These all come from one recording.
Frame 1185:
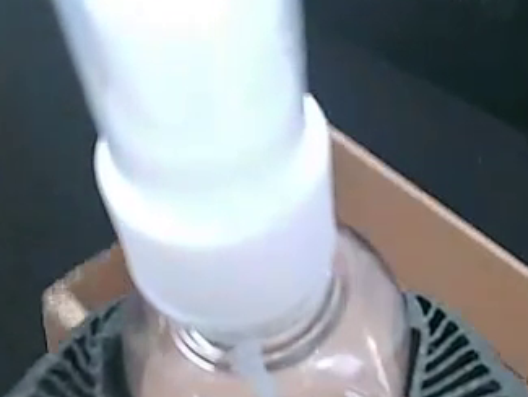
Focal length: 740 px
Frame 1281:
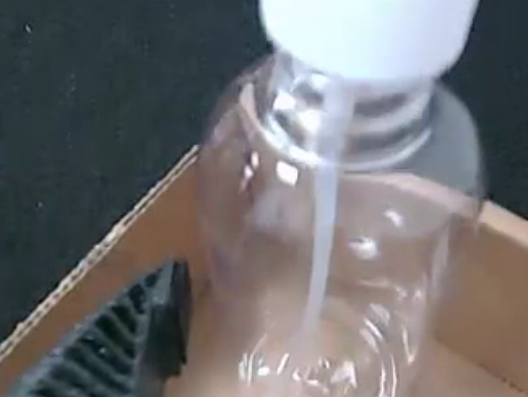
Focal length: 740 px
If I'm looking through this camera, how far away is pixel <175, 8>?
0.248 m.
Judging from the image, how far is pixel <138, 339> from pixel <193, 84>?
0.135 m.
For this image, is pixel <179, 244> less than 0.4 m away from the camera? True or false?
True.
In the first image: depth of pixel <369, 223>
0.351 m.
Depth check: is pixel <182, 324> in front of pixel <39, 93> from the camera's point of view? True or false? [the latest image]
True.
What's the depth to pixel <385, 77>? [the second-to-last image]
0.448 m.
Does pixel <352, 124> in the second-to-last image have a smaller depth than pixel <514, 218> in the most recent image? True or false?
False.
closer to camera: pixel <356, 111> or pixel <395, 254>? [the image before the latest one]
Pixel <395, 254>.
